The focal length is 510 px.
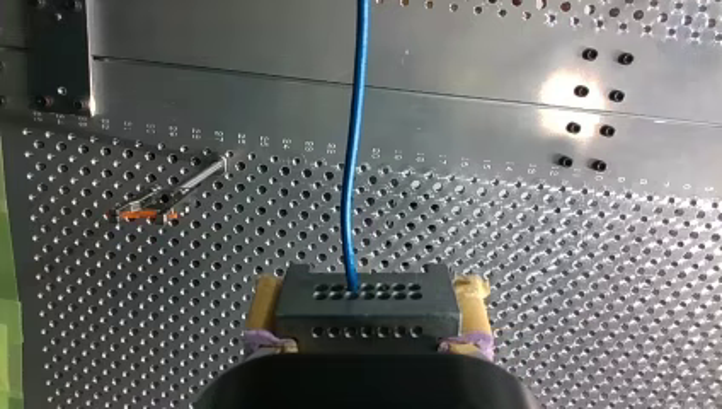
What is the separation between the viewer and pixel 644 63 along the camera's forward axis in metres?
0.408

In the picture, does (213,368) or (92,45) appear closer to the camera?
(92,45)

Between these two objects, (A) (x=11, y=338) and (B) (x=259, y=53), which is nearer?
(B) (x=259, y=53)

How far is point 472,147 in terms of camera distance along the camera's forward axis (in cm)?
43.2

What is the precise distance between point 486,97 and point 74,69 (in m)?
0.333

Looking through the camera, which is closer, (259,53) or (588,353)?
(259,53)

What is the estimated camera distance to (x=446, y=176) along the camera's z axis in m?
0.443

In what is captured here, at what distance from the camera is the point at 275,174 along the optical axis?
44.2 centimetres

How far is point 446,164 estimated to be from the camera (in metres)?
0.437

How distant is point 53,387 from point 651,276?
0.603 m

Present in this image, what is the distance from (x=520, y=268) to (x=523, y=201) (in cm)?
7.1

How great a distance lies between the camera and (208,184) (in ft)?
1.455

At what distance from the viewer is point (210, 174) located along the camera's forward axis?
0.405 m

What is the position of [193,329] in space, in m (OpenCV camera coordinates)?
(-0.167, 0.109, 0.506)

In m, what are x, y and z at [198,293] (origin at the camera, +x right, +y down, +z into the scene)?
(-0.158, 0.072, 0.493)

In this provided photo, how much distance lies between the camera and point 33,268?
48.8 cm

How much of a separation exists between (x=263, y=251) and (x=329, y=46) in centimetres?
19.3
